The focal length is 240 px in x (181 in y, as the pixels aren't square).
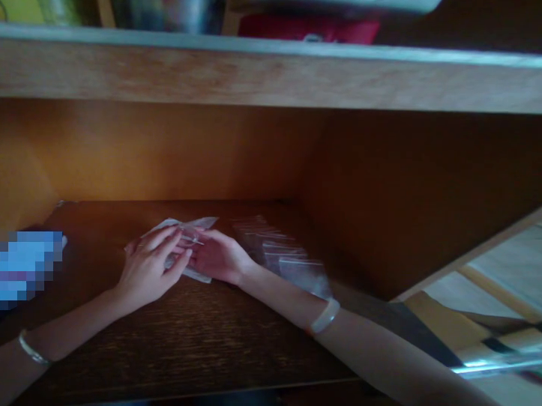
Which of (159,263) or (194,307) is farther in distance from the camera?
(194,307)

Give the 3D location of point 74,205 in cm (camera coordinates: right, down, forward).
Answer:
(-43.7, 0.3, 44.5)

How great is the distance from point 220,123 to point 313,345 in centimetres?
50.8

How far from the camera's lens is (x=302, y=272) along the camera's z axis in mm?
390

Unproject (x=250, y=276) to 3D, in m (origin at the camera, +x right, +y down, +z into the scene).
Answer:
(-0.027, 0.134, 0.320)

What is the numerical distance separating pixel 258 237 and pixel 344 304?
18.1 centimetres

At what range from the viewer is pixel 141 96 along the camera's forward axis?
9.9 centimetres

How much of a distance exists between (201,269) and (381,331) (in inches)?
9.02

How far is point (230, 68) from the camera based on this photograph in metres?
0.106

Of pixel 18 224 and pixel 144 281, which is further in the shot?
pixel 18 224

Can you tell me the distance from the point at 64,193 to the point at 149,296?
0.406 m

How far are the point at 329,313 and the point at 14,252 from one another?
0.431 metres

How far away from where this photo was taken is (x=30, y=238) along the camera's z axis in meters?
0.277

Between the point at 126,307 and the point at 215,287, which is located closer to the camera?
the point at 126,307

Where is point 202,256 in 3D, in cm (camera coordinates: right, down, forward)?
(-10.5, 11.2, 35.6)

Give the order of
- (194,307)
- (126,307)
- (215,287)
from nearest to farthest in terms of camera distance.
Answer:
(126,307) < (194,307) < (215,287)

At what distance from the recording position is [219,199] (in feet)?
1.944

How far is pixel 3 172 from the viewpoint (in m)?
0.267

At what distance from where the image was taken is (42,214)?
370 millimetres

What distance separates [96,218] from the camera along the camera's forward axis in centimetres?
42.5

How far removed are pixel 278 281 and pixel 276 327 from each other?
0.075 meters

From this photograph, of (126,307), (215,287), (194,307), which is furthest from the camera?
(215,287)

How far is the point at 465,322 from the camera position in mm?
506
